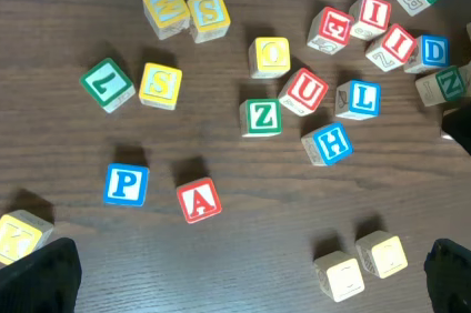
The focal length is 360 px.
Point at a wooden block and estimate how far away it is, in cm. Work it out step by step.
Location: (167, 13)
Edge pixels: (148, 20), (185, 2)
Span in pixels = sqrt((185 - 148)**2 + (20 - 2)**2) = 41 px
Physical span ~ 3.4 cm
Distance from the camera = focal length * physical span / span in pixels = 360 * 3.4 / 41 = 29.9 cm
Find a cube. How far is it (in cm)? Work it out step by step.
Location: (106, 82)
Edge pixels: (93, 67), (123, 103)
Span in pixels = sqrt((123 - 93)**2 + (103 - 67)**2) = 47 px
Physical span ~ 3.6 cm
Distance from the camera = focal length * physical span / span in pixels = 360 * 3.6 / 47 = 27.6 cm
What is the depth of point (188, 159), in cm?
32.2
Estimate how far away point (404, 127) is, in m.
0.37
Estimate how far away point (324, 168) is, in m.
0.35
